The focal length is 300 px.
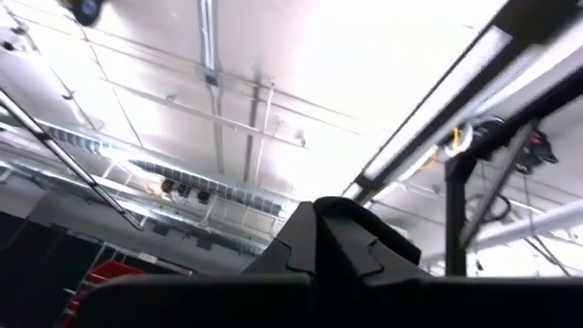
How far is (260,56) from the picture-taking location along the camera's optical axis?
90.84 inches

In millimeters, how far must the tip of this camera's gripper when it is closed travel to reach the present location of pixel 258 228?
4783

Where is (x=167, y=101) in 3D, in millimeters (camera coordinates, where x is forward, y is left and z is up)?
(3053, 1314, 677)

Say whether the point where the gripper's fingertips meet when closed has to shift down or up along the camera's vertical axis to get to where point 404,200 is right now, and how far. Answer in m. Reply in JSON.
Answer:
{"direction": "down", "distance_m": 0.371}

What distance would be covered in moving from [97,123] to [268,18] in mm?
3023

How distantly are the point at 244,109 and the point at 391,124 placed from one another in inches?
54.65

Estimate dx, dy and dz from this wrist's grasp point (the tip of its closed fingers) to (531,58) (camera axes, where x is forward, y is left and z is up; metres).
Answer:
(0.696, -0.648, 0.317)

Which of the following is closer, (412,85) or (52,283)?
(412,85)

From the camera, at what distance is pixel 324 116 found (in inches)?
105.58

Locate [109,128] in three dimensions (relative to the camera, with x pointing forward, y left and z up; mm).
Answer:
(3837, 2411, 507)

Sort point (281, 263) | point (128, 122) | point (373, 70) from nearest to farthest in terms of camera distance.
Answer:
point (281, 263)
point (373, 70)
point (128, 122)

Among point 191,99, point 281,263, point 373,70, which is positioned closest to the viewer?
point 281,263

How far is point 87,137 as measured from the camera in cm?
383.1

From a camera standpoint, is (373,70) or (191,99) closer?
(373,70)

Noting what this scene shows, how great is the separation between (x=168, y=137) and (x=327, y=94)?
7.279 ft

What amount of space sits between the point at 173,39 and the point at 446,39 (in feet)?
6.683

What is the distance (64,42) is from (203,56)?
1479mm

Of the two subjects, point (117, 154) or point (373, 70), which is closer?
point (373, 70)

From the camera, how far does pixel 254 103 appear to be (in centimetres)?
278.0

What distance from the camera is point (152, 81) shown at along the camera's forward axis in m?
2.916

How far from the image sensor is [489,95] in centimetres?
95.1

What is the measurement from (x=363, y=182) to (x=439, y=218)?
2075 millimetres

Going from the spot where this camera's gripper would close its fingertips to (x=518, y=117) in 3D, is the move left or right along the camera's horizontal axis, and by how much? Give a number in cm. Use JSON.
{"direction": "right", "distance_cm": 40.8}

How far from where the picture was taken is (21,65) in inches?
126.12

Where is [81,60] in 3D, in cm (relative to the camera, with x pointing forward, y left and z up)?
(290.6, 211.4, 105.8)

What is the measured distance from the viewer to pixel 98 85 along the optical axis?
3.167 m

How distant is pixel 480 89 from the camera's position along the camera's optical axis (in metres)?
0.938
